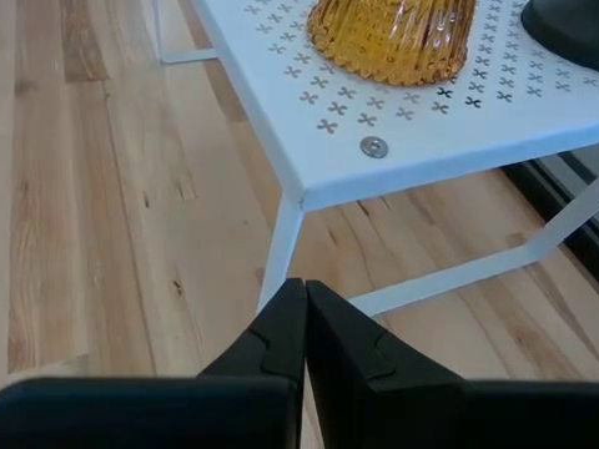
Camera-to-spot at (301, 265) range? Reply in plain English. The spot at (301, 265) has a depth from the camera of 29 cm.
Work out how far the spot at (565, 102) is from the camera's viewpoint. Reply in plain English. The spot at (565, 102) appears at a camera distance of 17 cm.
Find the distance between the spot at (55, 225) and the camera. Reply in plain English. Looking through the camera, the spot at (55, 225) is about 27 cm away.
